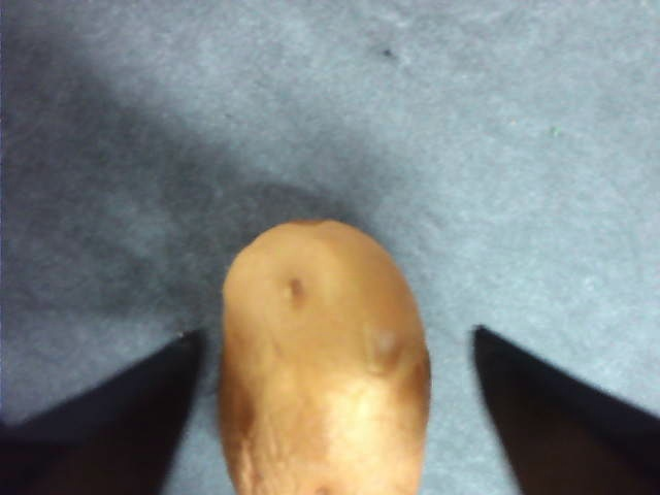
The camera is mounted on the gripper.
Do you see a potato anywhere? Answer in JSON.

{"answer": true}

What is the distance between the camera and the spot at pixel (496, 422) (millimeters)? Roughly is fine. Answer in JSON.

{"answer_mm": 118}

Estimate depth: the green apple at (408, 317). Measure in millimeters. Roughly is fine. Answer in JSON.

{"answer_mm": null}

